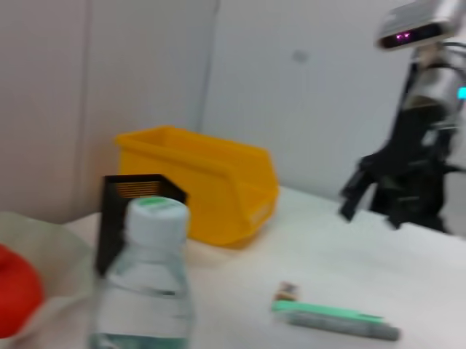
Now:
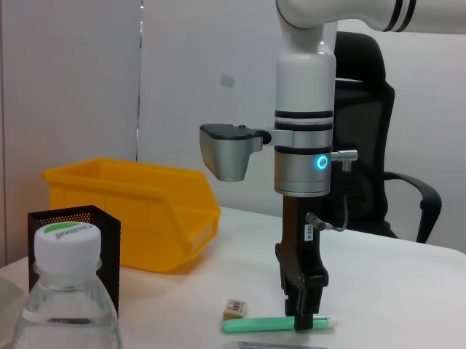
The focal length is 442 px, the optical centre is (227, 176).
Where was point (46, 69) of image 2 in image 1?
[127, 35]
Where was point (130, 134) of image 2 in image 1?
[196, 105]
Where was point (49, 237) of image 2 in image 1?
[144, 211]
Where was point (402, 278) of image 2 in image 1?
[460, 282]
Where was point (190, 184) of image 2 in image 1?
[252, 162]
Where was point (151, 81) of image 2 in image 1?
[222, 52]
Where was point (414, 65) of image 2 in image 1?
out of view
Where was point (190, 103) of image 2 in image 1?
[258, 79]
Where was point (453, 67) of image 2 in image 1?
out of view
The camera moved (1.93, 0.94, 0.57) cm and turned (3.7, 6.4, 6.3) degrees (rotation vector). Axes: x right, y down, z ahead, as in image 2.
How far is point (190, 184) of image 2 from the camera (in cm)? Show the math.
Match in image 1: (252, 162)
Lens distortion: small
With the camera's turn undone = (252, 162) rotated by (-3.7, -6.4, -6.3) degrees = (203, 191)
Disparity in x = 203 − 190 = 13 px
Pixels from centre = 203 − 227 = -24 px
Depth = (focal length × move right − pixels from centre × move ahead) ÷ disparity = (442 × 1.93 − (-24) × 0.57) ÷ 13 = (853.06 − (-13.68)) ÷ 13 = 866.74 ÷ 13 = 66.7 cm
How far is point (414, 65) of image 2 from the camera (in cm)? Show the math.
Match in image 1: out of view, so can't triangulate
Estimated depth ≈ 223.6 cm
